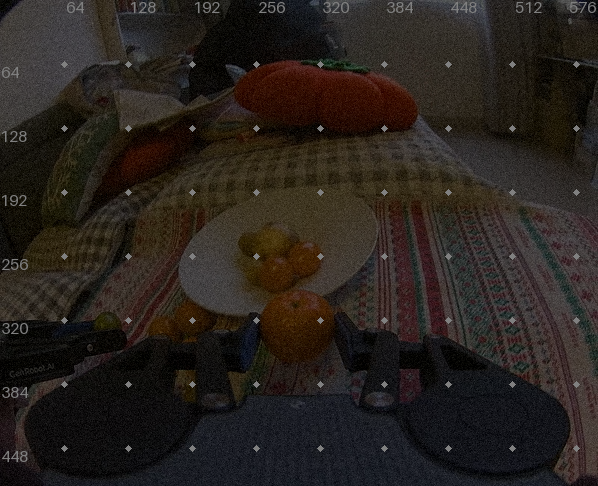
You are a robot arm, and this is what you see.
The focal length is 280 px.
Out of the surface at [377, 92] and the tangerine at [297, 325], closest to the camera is the tangerine at [297, 325].
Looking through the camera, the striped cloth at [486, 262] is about 10.0 inches away.
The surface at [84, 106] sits 25.8 inches from the camera.
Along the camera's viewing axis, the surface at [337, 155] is 15.3 inches out.
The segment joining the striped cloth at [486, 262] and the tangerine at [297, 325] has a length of 9.7 inches.
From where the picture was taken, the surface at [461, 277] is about 9.8 inches away.
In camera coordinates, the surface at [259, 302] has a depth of 9.4 inches.
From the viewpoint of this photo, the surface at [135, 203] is 19.2 inches away.
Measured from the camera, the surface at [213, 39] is 36.5 inches away.
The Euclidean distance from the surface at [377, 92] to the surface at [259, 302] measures 15.5 inches.
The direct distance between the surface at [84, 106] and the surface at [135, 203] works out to 24.0 inches.
